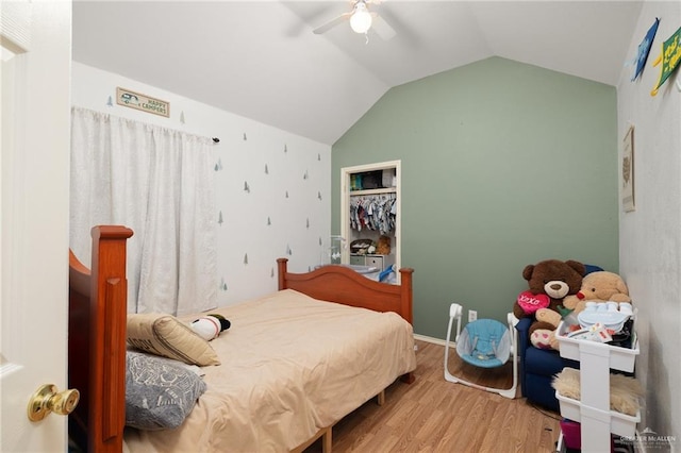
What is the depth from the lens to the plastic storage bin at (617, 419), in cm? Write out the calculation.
Opposite edges: (555, 396), (639, 419)
Actual span across the view ≈ 35.8 cm
Span in the image = √((639 − 555)² + (419 − 396)²) = 87 px
Focal length ≈ 310 px
Depth = focal length × actual span ÷ span in the image = 310 × 35.8 ÷ 87 = 127.6 cm
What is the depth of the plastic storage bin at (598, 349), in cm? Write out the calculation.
Opposite edges: (556, 338), (640, 350)
Actual span across the view ≈ 34.3 cm
Span in the image = √((640 − 556)² + (350 − 338)²) = 85 px
Depth = focal length × actual span ÷ span in the image = 310 × 34.3 ÷ 85 = 125.1 cm
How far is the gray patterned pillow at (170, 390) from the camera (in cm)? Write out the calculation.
Opposite edges: (152, 354), (152, 431)
Actual span across the view ≈ 25.8 cm
Span in the image = 431 − 354 = 77 px
Depth = focal length × actual span ÷ span in the image = 310 × 25.8 ÷ 77 = 103.9 cm
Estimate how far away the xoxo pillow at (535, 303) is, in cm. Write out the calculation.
Opposite edges: (516, 302), (550, 302)
Actual span across the view ≈ 25.6 cm
Span in the image = 550 − 516 = 34 px
Depth = focal length × actual span ÷ span in the image = 310 × 25.6 ÷ 34 = 233.4 cm
